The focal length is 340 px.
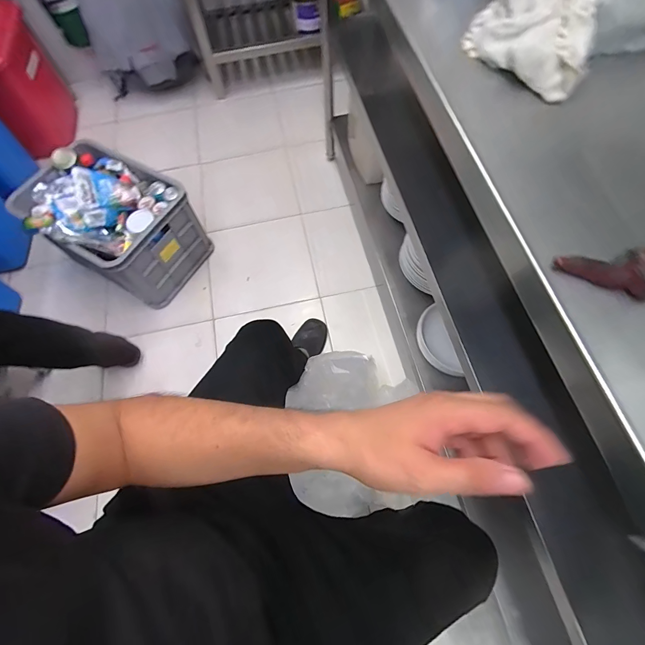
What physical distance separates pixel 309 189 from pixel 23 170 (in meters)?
1.170

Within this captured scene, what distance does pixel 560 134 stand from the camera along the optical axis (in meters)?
0.636

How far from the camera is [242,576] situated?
40.7 cm

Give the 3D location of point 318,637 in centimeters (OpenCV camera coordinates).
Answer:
(-0.6, 37.9, 40.9)

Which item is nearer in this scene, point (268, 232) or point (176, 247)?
point (176, 247)

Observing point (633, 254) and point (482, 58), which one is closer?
point (633, 254)

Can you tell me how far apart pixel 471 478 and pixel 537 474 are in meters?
0.531

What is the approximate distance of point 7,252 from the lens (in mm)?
1303

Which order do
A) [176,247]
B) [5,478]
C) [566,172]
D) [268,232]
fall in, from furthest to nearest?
[268,232]
[176,247]
[566,172]
[5,478]

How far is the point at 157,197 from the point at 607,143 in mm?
1180

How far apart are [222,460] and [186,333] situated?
41.12 inches

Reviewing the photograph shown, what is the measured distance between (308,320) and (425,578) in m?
0.874

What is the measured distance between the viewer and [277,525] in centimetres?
49.8

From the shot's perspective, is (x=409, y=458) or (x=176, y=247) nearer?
(x=409, y=458)

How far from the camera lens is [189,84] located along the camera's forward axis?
168.3 centimetres

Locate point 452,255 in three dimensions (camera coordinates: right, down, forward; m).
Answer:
(0.276, -0.142, 0.732)

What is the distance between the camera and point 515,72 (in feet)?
1.409

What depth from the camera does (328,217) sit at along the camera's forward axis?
1.477 meters

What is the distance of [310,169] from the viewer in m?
1.682

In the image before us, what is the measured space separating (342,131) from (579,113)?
95.2 centimetres

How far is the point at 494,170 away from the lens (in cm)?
72.4

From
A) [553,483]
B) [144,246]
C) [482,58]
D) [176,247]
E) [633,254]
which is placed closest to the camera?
[633,254]

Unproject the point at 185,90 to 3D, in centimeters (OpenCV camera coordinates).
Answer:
(-67.1, -113.5, 170.3)
